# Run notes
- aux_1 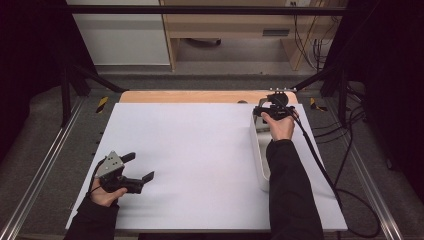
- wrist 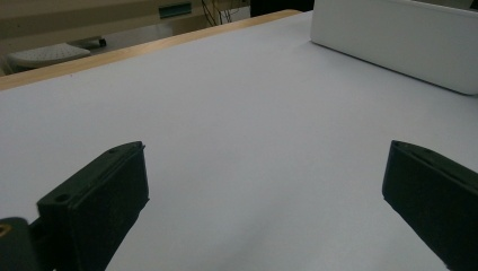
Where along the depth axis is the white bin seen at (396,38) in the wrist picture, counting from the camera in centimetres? The camera is separated from the white bin seen at (396,38) in the wrist picture by 33.5 cm.
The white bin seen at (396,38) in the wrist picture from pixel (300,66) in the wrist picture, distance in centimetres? The direct distance between the white bin seen at (396,38) in the wrist picture and pixel (300,66) in the wrist picture works out to 13.2 cm.
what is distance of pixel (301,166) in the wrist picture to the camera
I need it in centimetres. Pixel (301,166) in the wrist picture sits 21.2 cm from the camera.
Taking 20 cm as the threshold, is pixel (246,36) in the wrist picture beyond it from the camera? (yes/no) Yes
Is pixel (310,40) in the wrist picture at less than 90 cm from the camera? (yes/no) Yes
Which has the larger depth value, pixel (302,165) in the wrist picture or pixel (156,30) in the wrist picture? Of the pair pixel (302,165) in the wrist picture and pixel (156,30) in the wrist picture, the one farther out is pixel (156,30) in the wrist picture.
